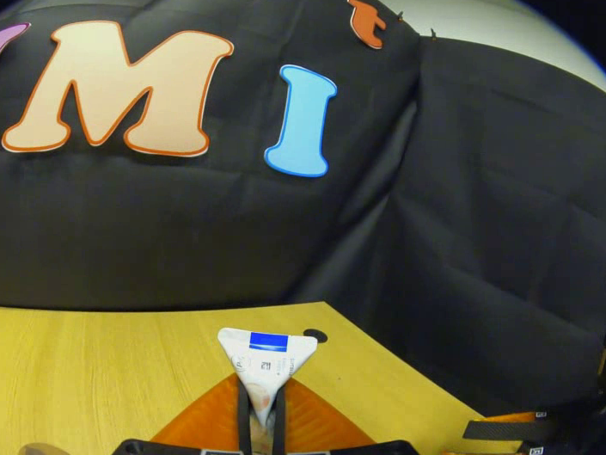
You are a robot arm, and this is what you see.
the depth at the white toothpaste tube at x=266, y=358? Round it.
=> 12 centimeters
the depth at the spot at x=269, y=139? Round it.
=> 54 centimeters
the depth at the spot at x=214, y=58? Round it.
=> 40 centimeters
